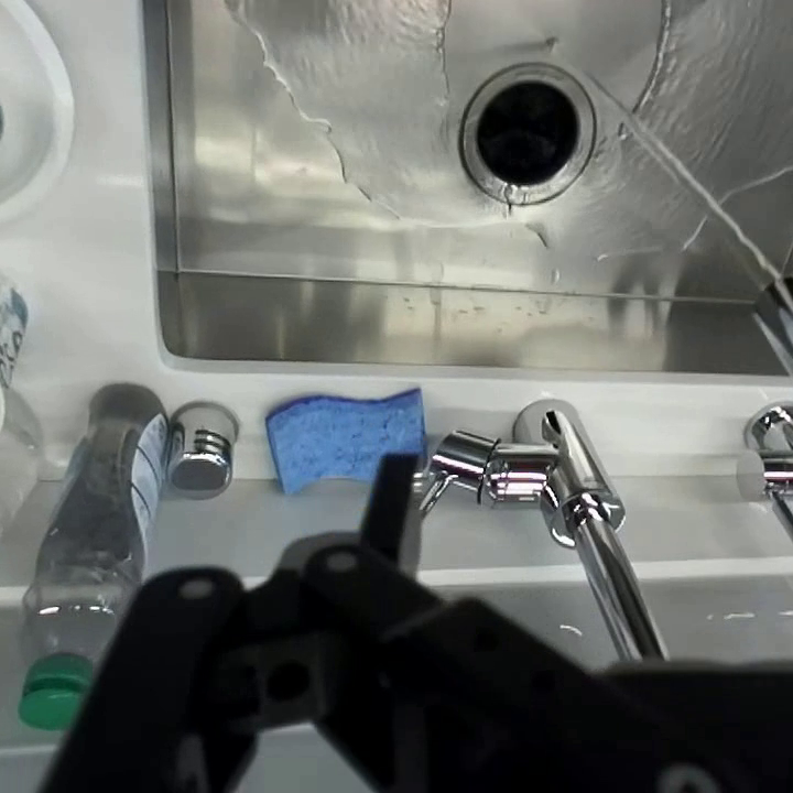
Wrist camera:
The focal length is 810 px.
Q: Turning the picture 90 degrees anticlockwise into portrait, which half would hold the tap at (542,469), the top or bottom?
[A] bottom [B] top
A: B
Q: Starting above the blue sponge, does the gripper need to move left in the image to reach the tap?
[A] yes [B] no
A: B
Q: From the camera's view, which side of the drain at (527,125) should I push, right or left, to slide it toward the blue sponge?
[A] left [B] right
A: B
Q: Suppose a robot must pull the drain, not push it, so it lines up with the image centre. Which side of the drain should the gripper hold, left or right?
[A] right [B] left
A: B
